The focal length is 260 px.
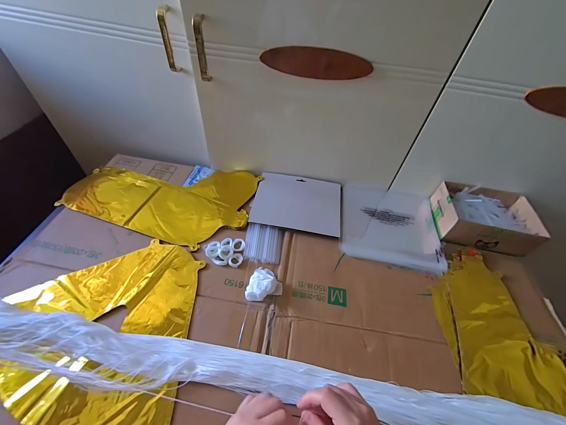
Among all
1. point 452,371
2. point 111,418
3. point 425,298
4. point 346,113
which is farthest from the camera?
point 346,113

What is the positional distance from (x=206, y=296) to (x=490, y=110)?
2.244ft

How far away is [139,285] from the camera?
43.9 centimetres

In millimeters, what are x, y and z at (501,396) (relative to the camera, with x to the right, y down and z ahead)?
(332, 279, 390)

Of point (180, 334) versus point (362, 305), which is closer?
point (180, 334)

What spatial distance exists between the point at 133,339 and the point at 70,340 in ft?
0.28

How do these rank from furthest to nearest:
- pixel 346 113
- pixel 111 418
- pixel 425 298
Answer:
pixel 346 113 → pixel 425 298 → pixel 111 418

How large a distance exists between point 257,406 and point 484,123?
0.68 meters

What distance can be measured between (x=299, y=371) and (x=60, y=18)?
42.58 inches

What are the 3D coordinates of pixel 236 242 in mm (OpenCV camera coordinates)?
(-92, 61, 513)

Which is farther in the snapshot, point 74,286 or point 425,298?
point 425,298

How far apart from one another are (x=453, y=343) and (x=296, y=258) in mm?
298

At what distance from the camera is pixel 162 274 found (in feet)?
1.50

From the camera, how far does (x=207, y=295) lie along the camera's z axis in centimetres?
44.6

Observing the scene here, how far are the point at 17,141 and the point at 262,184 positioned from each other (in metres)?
0.78

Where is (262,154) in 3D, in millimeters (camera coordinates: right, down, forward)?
(-56, -155, 690)

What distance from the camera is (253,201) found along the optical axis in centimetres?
58.5

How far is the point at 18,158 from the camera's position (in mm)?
788

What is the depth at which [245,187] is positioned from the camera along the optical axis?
2.024 feet

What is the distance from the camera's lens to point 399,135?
646mm

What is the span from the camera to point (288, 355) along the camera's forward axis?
0.40 metres

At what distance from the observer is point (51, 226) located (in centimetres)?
52.4

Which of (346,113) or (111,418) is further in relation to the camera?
(346,113)
